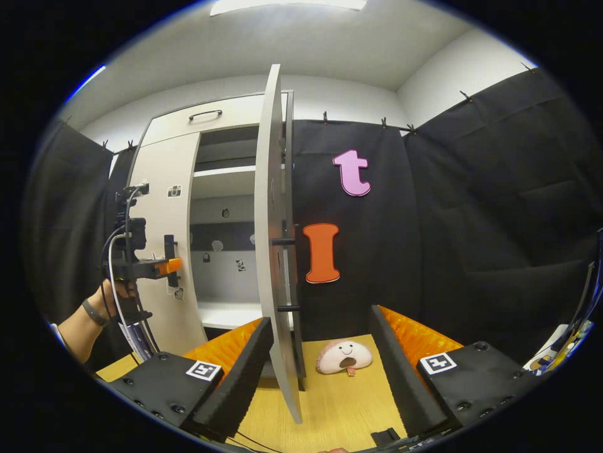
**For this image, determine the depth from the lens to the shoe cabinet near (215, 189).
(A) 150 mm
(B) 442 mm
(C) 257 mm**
C

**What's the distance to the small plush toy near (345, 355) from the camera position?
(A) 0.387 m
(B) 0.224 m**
B

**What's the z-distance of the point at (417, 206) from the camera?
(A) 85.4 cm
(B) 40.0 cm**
B

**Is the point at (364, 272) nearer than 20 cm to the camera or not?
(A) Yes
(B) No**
B

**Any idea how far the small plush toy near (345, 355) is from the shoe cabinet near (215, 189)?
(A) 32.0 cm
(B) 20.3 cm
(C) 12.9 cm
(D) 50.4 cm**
A

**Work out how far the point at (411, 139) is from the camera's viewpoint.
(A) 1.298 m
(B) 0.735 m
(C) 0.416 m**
C

